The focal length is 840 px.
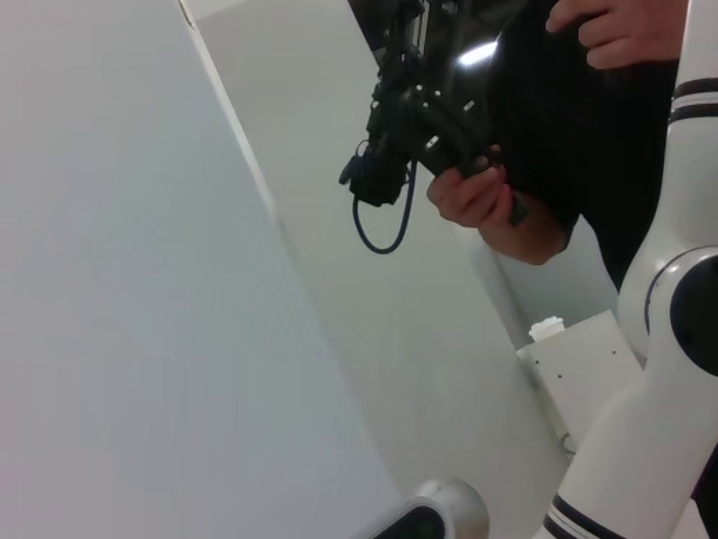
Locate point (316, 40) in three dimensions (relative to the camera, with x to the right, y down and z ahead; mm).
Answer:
(-108, -586, 2143)

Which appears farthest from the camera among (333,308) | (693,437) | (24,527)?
(333,308)

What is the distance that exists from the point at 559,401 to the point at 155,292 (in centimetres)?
126.6

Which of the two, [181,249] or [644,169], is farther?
[644,169]

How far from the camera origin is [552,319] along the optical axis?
2.133m

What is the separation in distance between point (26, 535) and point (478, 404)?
129.5cm

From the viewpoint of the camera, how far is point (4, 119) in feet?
2.584

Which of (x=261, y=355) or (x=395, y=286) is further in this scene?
(x=395, y=286)

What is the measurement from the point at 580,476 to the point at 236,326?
40.8 cm

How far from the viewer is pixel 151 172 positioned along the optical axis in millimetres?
786

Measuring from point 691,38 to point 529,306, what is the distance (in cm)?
373.3

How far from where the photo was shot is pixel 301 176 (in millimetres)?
2032

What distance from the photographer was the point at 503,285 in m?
4.132

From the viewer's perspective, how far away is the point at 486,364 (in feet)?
6.265

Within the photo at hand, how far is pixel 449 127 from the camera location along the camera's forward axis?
0.832 metres

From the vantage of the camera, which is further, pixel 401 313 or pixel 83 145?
pixel 401 313

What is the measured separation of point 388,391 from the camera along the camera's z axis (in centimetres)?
186.2

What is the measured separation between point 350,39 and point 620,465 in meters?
1.886

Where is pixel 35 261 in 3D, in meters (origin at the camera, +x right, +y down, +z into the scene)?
(-0.294, -0.007, 0.757)

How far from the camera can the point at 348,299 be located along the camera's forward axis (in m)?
1.930

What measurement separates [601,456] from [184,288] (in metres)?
0.454

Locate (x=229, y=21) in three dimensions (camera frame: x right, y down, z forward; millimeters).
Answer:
(-331, -636, 2140)

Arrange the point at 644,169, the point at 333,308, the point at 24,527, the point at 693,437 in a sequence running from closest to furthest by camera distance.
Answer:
1. the point at 693,437
2. the point at 24,527
3. the point at 644,169
4. the point at 333,308
